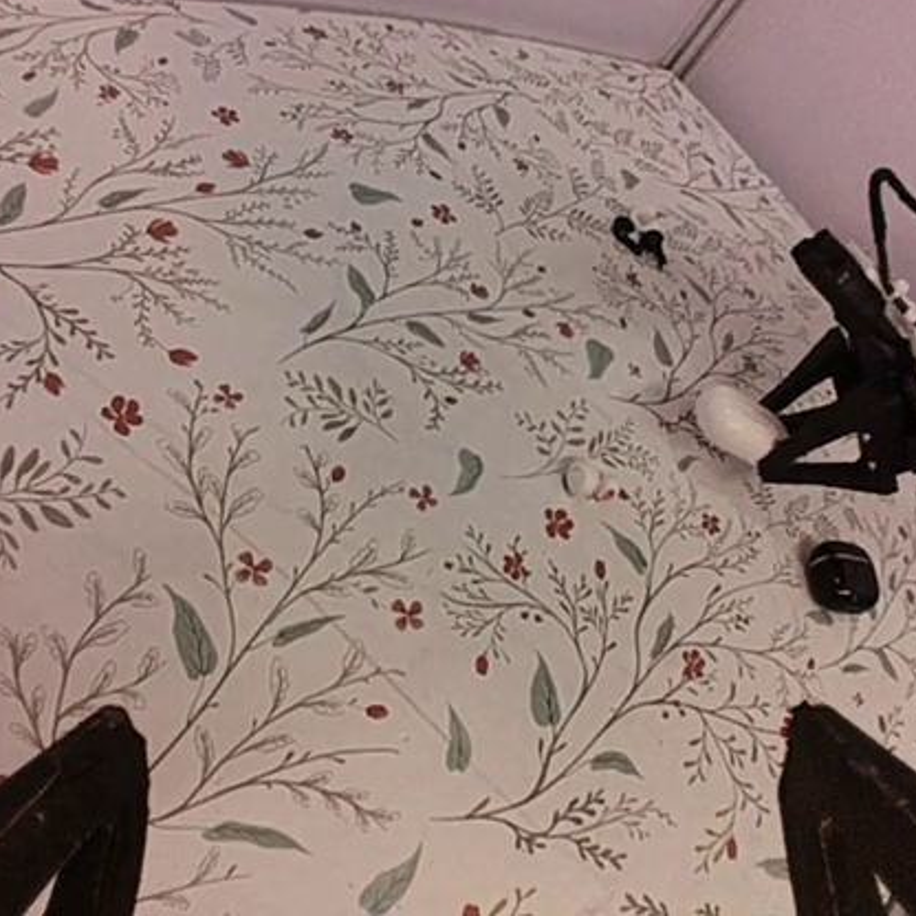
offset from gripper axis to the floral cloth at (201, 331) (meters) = 0.11 to the left, then 0.03 down
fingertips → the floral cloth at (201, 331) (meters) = 0.26
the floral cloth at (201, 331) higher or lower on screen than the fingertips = higher
